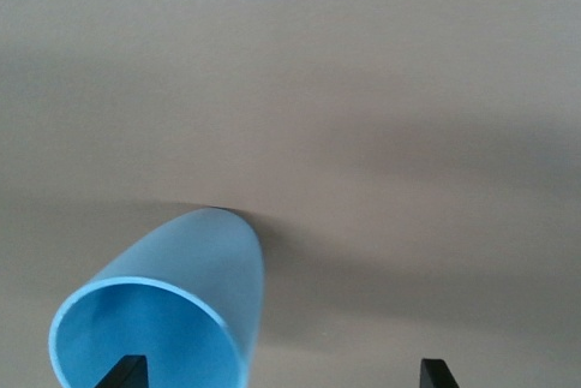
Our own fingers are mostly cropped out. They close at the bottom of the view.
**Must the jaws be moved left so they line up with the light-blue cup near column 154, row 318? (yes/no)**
Yes

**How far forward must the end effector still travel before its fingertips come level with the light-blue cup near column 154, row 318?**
0.075m

